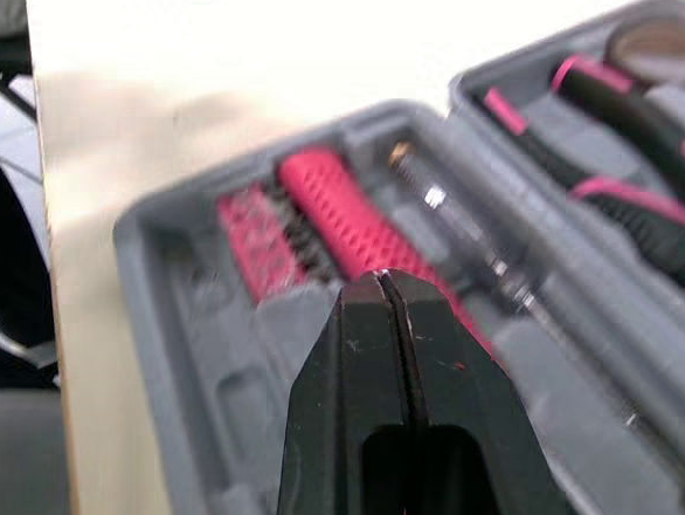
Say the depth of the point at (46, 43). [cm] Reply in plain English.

I'd say 28.7 cm.

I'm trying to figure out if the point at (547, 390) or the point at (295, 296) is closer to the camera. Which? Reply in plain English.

The point at (547, 390), by the look of it.

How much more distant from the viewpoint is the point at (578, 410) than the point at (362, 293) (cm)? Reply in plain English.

I'd say 2.7 cm.

